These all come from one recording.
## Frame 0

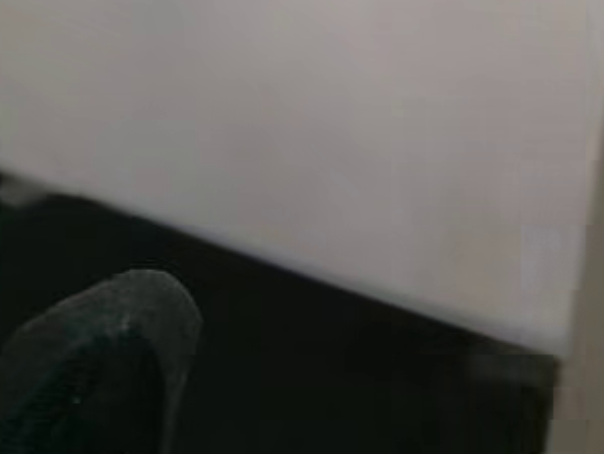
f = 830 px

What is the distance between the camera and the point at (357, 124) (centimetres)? 50.2 cm
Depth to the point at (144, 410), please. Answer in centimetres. 8.6 cm
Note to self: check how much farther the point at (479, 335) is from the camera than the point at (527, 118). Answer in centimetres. 7.1 cm
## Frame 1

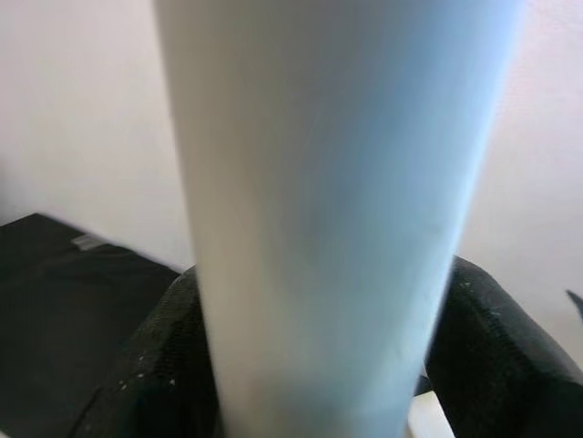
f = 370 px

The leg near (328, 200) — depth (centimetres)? 5.6 cm
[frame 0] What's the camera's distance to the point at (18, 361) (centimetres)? 7.9 cm
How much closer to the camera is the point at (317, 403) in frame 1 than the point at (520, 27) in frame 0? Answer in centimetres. 35.1 cm
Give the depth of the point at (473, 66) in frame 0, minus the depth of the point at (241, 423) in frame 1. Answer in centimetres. 37.3 cm
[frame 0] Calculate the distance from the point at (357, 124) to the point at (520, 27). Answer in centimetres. 12.6 cm
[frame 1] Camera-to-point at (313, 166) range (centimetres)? 5.4 cm
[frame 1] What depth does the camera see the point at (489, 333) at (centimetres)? 6.3 cm
